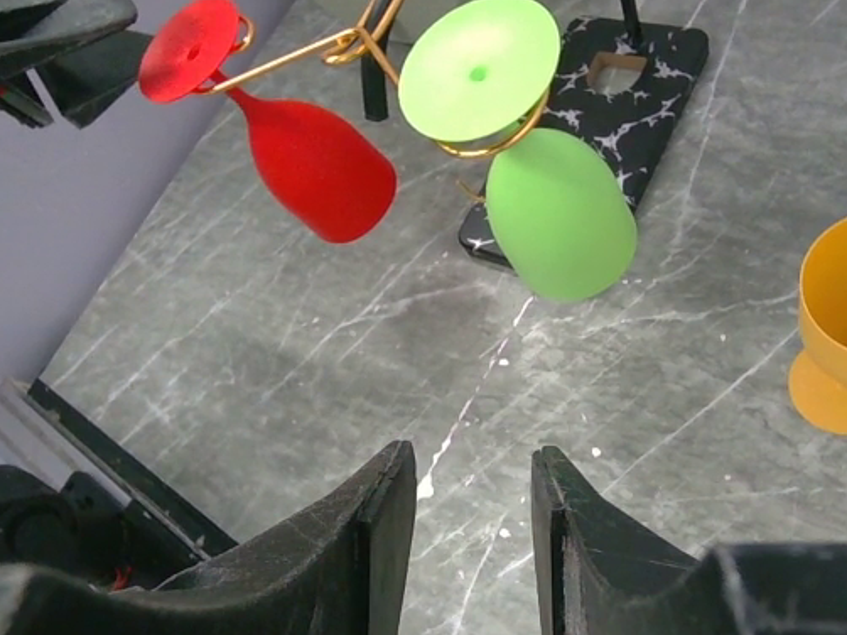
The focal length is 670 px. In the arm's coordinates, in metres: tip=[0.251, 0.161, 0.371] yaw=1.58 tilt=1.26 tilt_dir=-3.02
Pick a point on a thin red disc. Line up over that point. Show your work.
Thin red disc: at (194, 41)
Where the gripper would land: (668, 569)
Offset right in the image ~ -0.215 m
Offset up in the image ~ 0.281 m
Image right, in the arm's axes = (cos(yaw), sin(yaw)) = (cos(1.58), sin(1.58)) = (-0.009, 1.000)
Image up, in the arm's axes = (-sin(yaw), cos(yaw)) = (-1.000, -0.009)
Move = offset right * image right + offset up * image up = -0.215 * (-0.009, 1.000) + 0.281 * (-1.000, -0.009) = (-0.279, -0.218) m
Target = tip + move = (0.251, 0.161) + (-0.279, -0.218) = (-0.028, -0.057) m
Length of the move = sqrt((-0.279)**2 + (-0.218)**2) = 0.354 m
Lined up already (within 0.02 m)? 0.354 >= 0.02, so no
